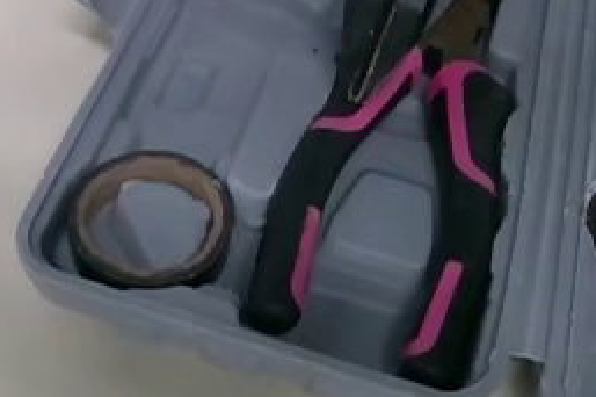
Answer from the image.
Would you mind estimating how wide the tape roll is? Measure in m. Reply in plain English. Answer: Close to 0.041 m.
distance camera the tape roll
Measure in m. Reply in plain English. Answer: It's about 0.245 m away.
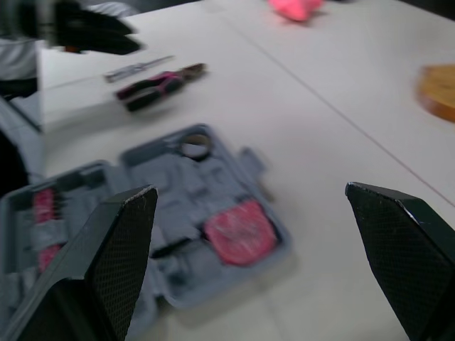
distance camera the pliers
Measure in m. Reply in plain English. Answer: It's about 0.431 m away.
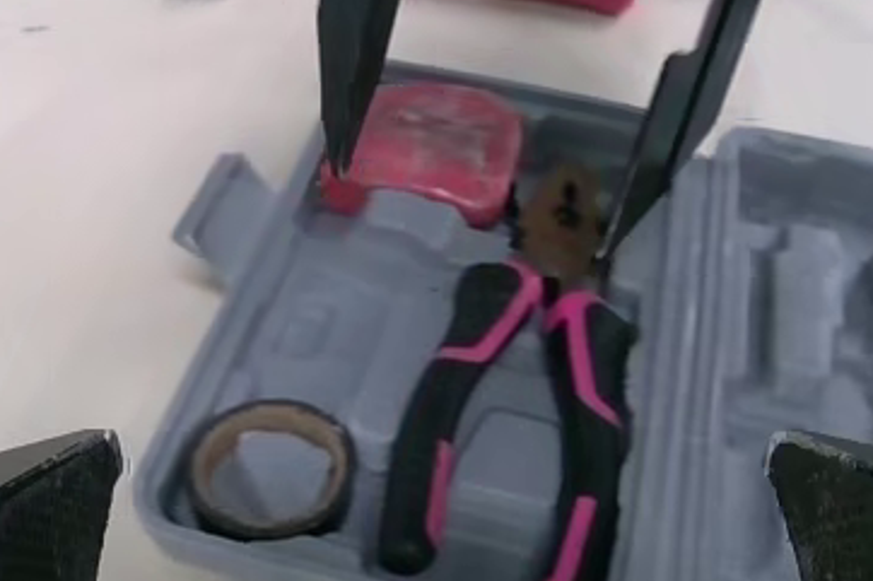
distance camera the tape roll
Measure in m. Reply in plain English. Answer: It's about 0.249 m away.
